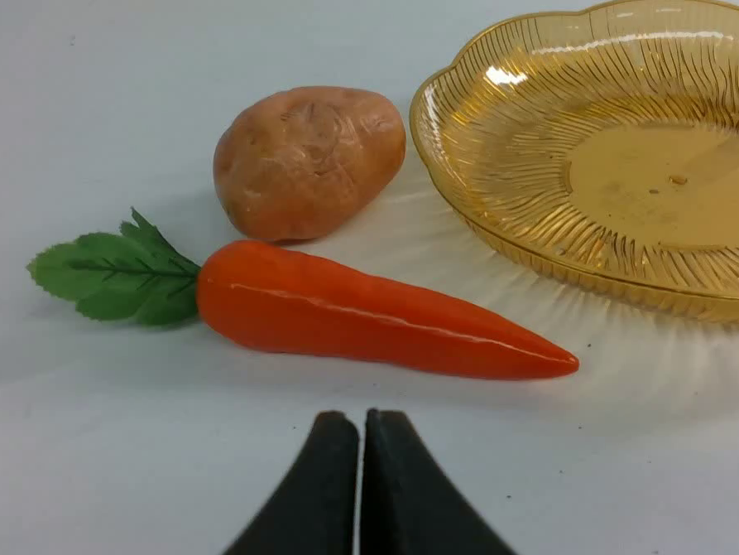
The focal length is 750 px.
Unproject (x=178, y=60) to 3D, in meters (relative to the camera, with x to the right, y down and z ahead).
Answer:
(-0.124, -0.141, 0.481)

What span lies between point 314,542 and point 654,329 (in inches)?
9.63

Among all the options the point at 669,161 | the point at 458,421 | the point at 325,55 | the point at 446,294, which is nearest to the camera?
the point at 458,421

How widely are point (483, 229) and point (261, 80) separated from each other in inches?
8.81

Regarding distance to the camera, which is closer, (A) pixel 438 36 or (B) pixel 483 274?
(B) pixel 483 274

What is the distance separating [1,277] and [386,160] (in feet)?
0.59

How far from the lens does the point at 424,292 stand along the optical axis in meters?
0.28

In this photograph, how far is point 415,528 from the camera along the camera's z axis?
8.1 cm

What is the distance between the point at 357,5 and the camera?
53.7 cm

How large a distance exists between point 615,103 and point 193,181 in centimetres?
22.7

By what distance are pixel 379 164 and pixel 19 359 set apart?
17.1 centimetres

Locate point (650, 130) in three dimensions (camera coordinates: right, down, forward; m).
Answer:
(0.145, -0.076, 0.393)

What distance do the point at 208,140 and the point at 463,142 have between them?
14.1cm

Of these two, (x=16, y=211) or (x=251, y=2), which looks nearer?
(x=16, y=211)

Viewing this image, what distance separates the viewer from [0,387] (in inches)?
11.16

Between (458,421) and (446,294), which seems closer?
(458,421)

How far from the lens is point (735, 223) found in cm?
33.8

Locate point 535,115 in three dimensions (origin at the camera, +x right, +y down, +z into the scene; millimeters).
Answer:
(87, -85, 396)

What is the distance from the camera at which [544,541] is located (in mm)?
230

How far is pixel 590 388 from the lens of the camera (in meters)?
0.27

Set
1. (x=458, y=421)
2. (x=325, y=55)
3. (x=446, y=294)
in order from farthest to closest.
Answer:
(x=325, y=55) > (x=446, y=294) > (x=458, y=421)

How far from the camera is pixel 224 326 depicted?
11.01 inches

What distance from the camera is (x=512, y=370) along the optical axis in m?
0.27
